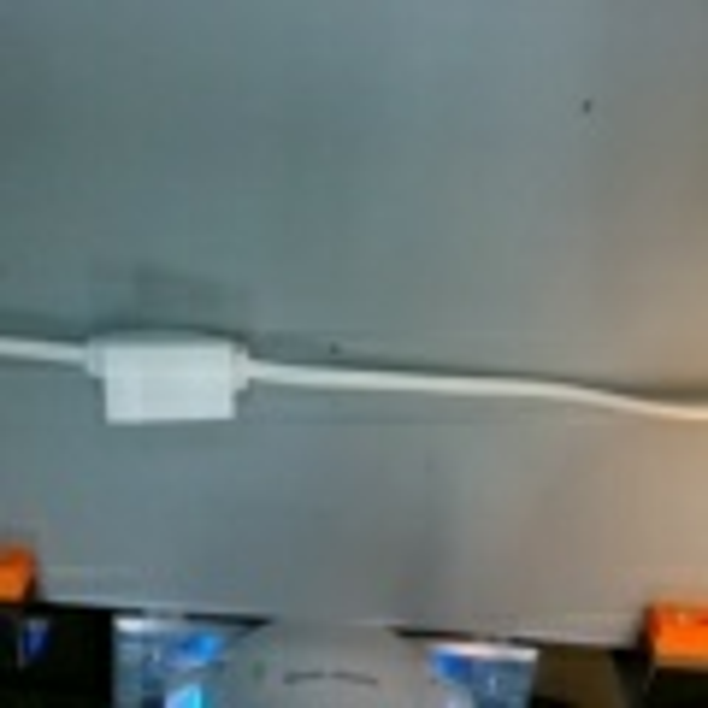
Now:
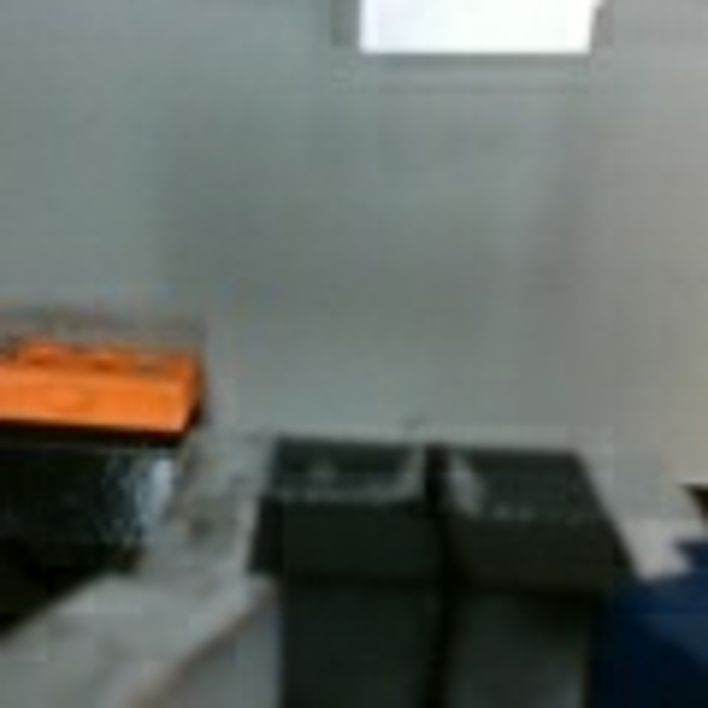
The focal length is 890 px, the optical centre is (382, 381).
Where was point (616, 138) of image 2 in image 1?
[270, 439]
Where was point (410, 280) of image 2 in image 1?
[160, 509]
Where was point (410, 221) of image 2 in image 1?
[157, 478]
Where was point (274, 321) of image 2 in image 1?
[79, 530]
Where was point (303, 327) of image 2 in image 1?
[97, 534]
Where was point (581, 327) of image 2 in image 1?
[263, 535]
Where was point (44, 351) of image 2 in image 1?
out of view
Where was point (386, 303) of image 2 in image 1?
[147, 521]
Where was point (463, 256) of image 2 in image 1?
[190, 497]
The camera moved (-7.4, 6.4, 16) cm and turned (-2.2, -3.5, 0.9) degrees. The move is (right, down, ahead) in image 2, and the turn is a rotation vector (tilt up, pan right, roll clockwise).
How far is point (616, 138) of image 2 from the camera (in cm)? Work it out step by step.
Match in image 1: (270, 439)
Lens distortion: small
Corrected for the turn = (270, 439) rotated by (2.2, 3.5, -0.9) degrees = (326, 406)
Shift in x = 326 - 616 = -290 px
Pixels from centre = 326 - 382 = -56 px
Depth = (focal length · move right - pixels from centre · move ahead) / shift = (890 · (-7.4) - (-56) · 16) / (-290) = (-6586 - (-896)) / (-290) = -5690 / (-290) = 19.6 cm
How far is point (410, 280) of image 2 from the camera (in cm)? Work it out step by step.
Match in image 1: (160, 509)
Lens distortion: small
Corrected for the turn = (160, 509) rotated by (2.2, 3.5, -0.9) degrees = (220, 476)
Shift in y = 476 - 280 = 196 px
Pixels from centre = 476 - 381 = 95 px
Depth = (focal length · move down - pixels from centre · move ahead) / shift = (890 · 6.4 - 95 · 16) / 196 = (5696 - 1520) / 196 = 4176 / 196 = 21.3 cm
